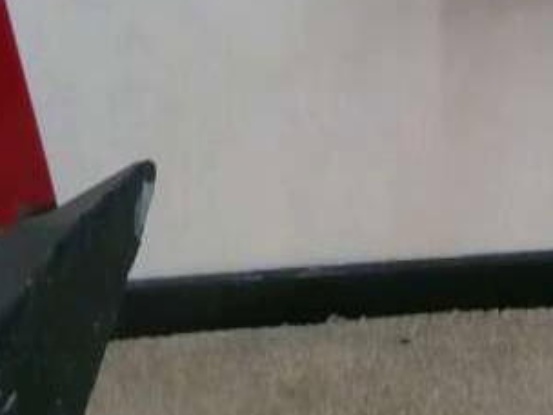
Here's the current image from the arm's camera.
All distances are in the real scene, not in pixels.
[request] Determine the distance from the spot at pixel <59, 232> to the spot at pixel <146, 64>.
[reply] 44.4 cm
[request] Range to the spot at pixel <439, 84>?
[reply] 50.8 cm
[request] Estimate the real-world distance between the spot at pixel <395, 117> and the spot at pixel <68, 288>.
[reply] 45.7 cm
[request] depth from camera for the spot at pixel <68, 288>
[reply] 9.6 cm
[request] Tell me which of the spot at pixel <182, 50> and the spot at pixel <59, 232> is more distant from the lens.
[reply] the spot at pixel <182, 50>
[request] Estimate how far from the lens the spot at pixel <210, 397> is.
[reply] 57.4 cm
[request] Give me the range from the camera to the spot at pixel <146, 64>.
[reply] 52.5 cm
[request] Give me the range from the camera to the spot at pixel <395, 117>.
[reply] 52.5 cm
